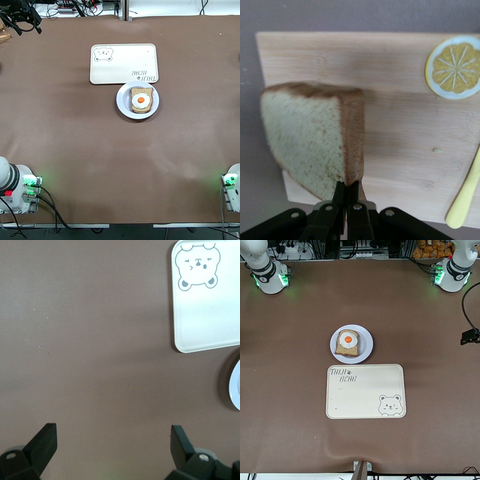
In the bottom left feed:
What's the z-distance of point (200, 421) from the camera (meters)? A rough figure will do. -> 0.58 meters, roughly.
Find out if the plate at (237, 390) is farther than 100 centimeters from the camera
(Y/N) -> N.
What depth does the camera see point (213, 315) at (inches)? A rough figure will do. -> Close to 20 inches.
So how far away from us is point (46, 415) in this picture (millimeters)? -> I'd say 504 millimeters.
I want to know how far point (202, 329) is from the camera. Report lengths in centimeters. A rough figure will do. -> That's 50 centimeters.
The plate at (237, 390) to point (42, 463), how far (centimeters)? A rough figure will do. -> About 57 centimeters, straight-line.
